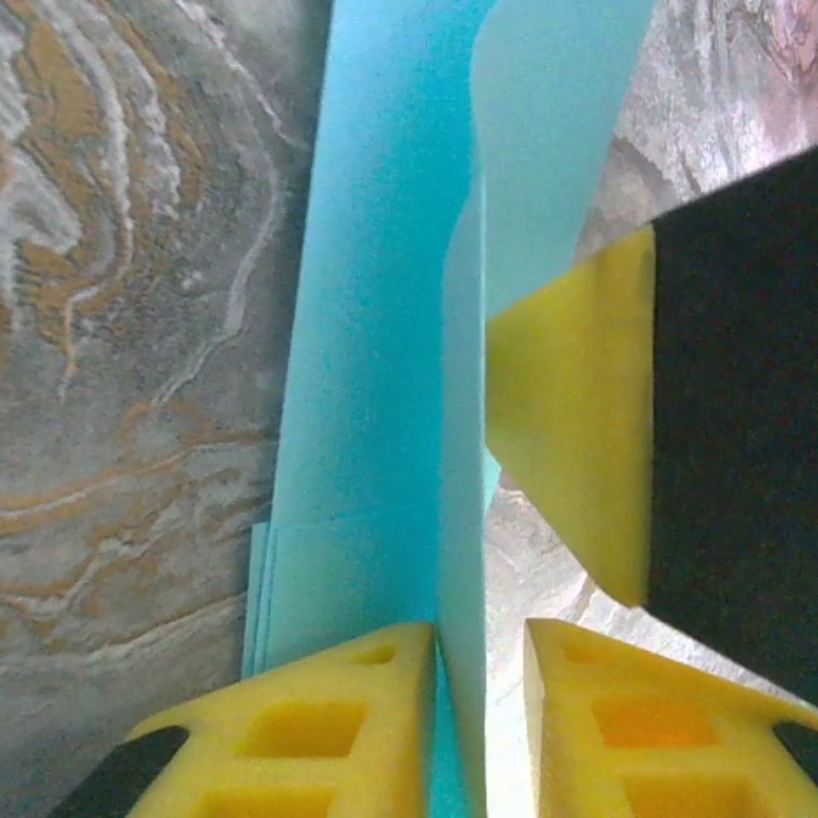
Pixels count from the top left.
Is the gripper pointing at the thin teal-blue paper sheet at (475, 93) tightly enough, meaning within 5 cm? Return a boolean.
false
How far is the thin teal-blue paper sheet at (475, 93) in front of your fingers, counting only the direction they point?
~4.1 cm
